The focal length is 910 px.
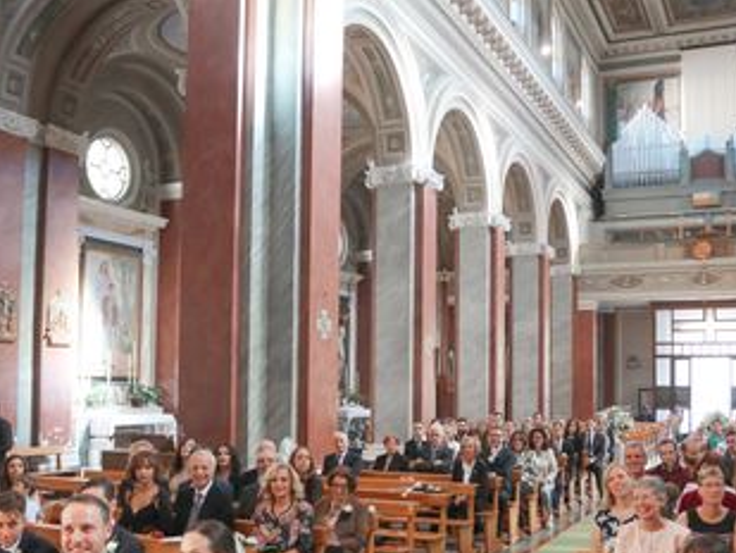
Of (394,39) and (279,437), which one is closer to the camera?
(279,437)

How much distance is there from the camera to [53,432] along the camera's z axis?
40.4ft

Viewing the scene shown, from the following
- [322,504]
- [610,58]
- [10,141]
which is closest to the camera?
[322,504]

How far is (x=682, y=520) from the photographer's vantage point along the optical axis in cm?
541

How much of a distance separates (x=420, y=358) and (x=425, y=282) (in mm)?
1233

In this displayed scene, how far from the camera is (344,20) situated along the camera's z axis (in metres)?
11.5

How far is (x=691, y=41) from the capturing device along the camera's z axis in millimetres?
26160

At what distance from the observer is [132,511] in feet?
21.4

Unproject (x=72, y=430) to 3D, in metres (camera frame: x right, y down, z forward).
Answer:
(-4.25, 2.23, 13.09)

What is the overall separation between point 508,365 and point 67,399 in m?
12.4

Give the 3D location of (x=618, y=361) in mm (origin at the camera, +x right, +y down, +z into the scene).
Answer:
(7877, 2679, 28101)

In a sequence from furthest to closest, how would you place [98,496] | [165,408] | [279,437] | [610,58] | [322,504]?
[610,58] > [165,408] > [279,437] > [322,504] > [98,496]

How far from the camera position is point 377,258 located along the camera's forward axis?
46.8 feet

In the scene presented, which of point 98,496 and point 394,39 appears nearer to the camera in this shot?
point 98,496

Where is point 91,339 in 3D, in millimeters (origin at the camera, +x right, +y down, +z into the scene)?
(-4861, 1136, 16092)

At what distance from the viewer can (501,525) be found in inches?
412

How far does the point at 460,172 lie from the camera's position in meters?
17.3

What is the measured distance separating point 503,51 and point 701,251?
10.3 meters

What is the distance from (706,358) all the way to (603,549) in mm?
23099

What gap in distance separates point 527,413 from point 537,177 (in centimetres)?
551

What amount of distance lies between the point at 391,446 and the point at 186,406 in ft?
9.68

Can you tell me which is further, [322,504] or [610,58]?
[610,58]

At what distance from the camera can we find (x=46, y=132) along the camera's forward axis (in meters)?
12.7
